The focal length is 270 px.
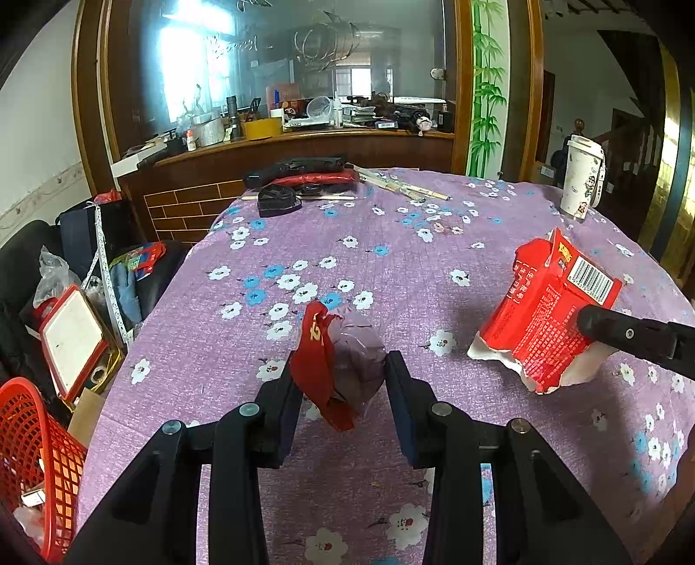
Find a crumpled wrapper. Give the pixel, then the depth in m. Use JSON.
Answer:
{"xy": [343, 361], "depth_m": 0.103}

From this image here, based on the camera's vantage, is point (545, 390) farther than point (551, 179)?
No

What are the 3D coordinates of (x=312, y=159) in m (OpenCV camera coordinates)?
(-0.061, -0.234, 0.437)

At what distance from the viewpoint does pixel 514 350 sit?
131 mm

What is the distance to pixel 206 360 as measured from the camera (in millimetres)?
186

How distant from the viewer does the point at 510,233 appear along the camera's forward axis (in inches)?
13.33

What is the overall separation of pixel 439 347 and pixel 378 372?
103mm

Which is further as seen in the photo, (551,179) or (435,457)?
(551,179)

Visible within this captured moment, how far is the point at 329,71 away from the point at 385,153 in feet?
1.160

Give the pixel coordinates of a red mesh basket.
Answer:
(31, 461)

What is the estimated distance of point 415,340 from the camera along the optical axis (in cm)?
19.9

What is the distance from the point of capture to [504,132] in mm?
700

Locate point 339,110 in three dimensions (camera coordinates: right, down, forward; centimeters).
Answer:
(-1.9, -48.7, 60.8)

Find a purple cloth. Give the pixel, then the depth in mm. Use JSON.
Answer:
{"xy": [391, 270], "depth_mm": 269}

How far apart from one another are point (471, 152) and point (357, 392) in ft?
3.144

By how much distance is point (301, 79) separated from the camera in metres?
0.643

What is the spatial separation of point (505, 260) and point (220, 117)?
2.910 ft

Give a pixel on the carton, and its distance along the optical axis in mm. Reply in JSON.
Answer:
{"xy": [543, 304], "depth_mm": 117}

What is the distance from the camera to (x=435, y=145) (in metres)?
0.636

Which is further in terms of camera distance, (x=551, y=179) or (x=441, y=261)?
(x=551, y=179)

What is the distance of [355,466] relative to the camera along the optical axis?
0.129 metres
